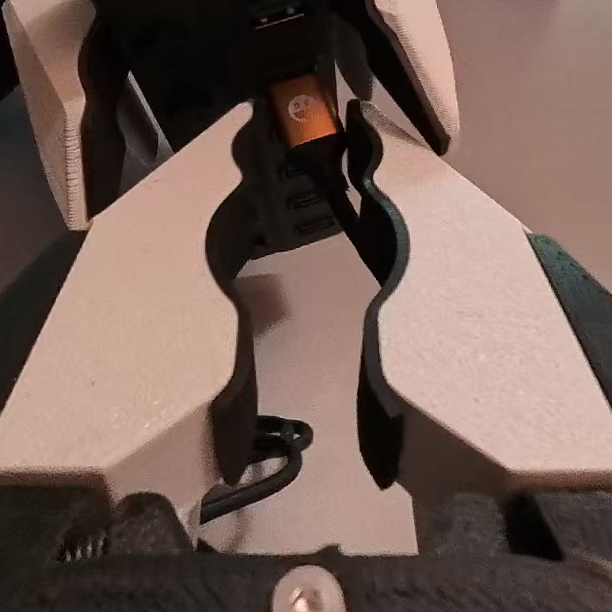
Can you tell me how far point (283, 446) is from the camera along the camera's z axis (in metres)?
0.23

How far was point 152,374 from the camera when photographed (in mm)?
76

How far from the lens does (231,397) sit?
75 mm

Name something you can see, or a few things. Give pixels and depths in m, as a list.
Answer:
- orange usb plug (303, 115): 0.134 m

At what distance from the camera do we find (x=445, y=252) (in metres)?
0.09

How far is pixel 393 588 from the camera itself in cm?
5.7

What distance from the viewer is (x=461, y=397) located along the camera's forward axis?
74mm
